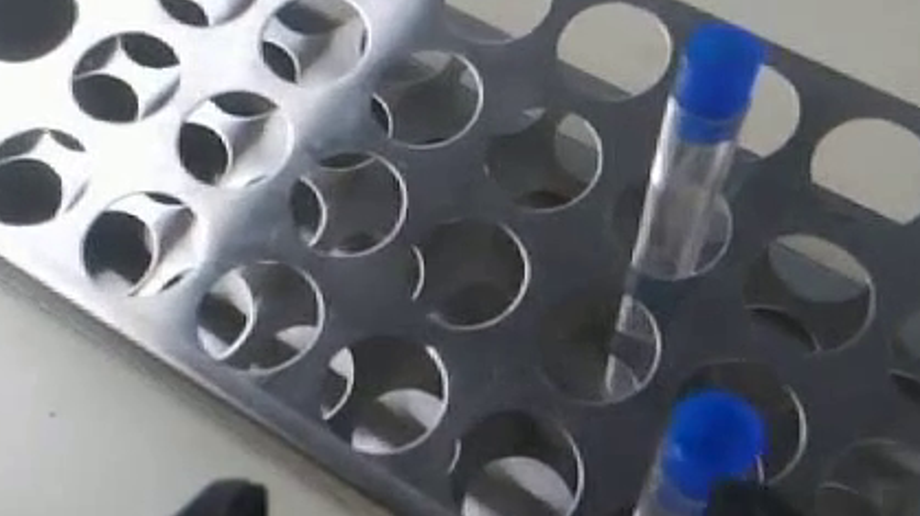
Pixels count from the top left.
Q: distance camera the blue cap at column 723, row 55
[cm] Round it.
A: 16
